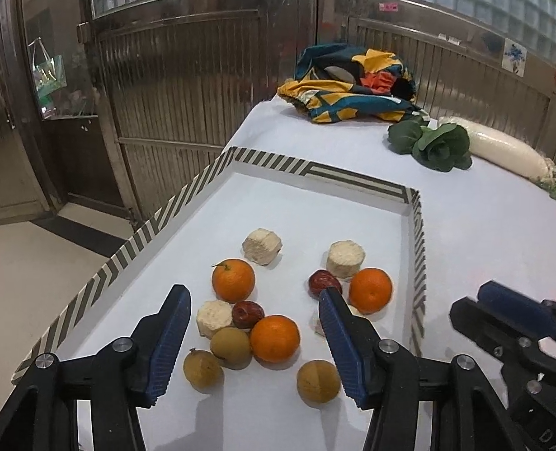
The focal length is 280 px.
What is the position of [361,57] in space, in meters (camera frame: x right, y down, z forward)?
(0.190, -0.362, 0.506)

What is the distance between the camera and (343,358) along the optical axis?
0.086 metres

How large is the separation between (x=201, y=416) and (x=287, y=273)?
132 millimetres

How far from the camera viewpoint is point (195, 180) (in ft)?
0.878

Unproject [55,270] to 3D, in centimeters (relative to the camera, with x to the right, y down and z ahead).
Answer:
(-115.9, 24.1, 110.7)

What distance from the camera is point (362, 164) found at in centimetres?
38.1

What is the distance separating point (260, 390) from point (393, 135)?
412 millimetres

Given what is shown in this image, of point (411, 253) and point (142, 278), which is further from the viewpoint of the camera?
point (411, 253)

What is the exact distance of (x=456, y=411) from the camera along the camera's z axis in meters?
0.051

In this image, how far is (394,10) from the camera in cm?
46.2

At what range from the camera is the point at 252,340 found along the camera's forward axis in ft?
0.532

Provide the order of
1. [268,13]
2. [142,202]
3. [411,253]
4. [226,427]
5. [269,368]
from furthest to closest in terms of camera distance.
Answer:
[142,202], [268,13], [411,253], [269,368], [226,427]

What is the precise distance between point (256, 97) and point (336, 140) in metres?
0.393

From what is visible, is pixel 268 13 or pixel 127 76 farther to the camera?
pixel 127 76

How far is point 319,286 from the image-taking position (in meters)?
0.203

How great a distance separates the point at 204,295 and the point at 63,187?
189.4cm

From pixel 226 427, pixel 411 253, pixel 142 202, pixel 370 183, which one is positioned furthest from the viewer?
pixel 142 202

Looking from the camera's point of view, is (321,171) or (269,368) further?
(321,171)

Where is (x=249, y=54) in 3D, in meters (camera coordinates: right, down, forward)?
(-0.066, -0.457, 0.640)

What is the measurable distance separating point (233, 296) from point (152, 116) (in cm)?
88.4

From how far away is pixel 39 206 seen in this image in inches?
54.03

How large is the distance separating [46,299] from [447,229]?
1.531 metres

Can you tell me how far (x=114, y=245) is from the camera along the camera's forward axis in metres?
1.273
